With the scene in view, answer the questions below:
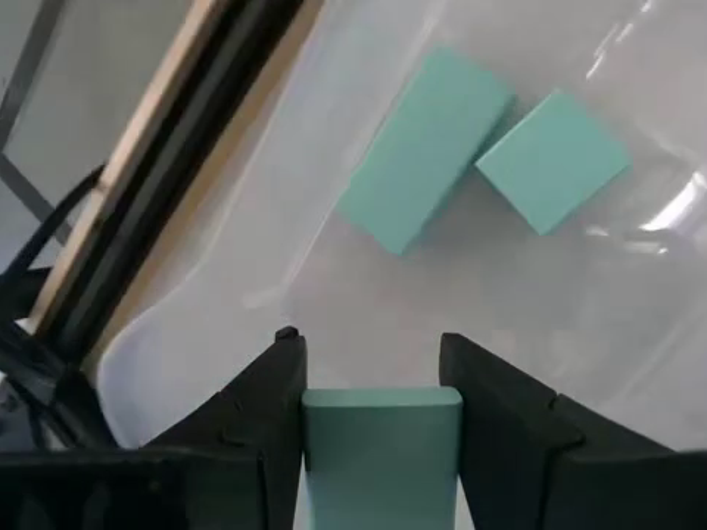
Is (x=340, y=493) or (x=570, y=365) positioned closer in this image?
(x=340, y=493)

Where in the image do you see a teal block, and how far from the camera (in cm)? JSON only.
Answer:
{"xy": [382, 440], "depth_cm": 9.0}

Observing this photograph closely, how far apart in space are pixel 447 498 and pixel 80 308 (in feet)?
0.727

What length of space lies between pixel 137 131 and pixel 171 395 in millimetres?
128

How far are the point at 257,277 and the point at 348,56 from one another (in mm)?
99

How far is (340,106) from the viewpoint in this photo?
189 millimetres

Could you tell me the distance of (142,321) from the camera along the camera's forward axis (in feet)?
0.773

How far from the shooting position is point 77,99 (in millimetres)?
1159

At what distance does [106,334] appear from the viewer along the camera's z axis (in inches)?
9.68

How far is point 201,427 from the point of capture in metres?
0.062

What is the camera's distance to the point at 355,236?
19.3 centimetres

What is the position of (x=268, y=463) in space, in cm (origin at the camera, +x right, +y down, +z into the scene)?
(-1.2, 2.7, 6.4)

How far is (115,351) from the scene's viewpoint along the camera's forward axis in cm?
24.4

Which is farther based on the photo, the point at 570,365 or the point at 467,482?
the point at 570,365

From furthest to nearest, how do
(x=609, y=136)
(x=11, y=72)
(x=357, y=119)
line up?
(x=11, y=72), (x=357, y=119), (x=609, y=136)

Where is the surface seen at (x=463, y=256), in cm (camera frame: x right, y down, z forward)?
(4.0, -0.3, 17.8)

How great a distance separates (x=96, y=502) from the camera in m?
0.034

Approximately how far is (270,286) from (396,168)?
8.2 centimetres
